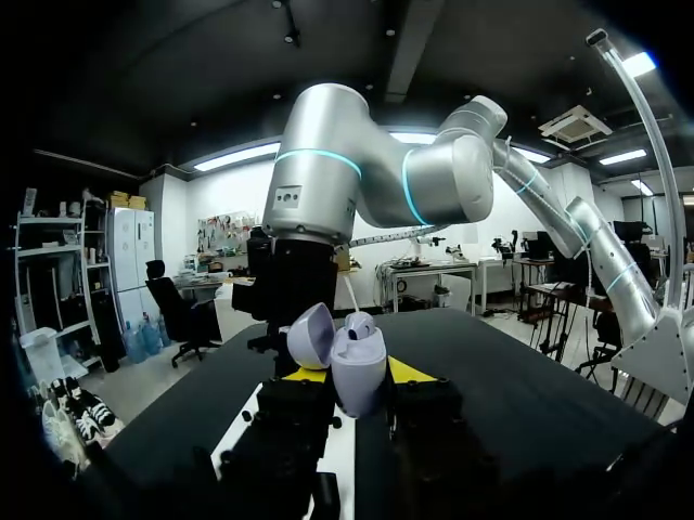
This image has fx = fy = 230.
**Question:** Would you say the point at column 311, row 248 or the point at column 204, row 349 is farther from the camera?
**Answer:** the point at column 204, row 349

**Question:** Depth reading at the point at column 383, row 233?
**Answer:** 3.08 meters

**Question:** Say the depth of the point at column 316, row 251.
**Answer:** 0.21 meters

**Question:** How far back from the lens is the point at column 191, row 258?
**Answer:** 2.86 meters

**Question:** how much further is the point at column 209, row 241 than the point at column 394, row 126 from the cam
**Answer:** 0.40 meters

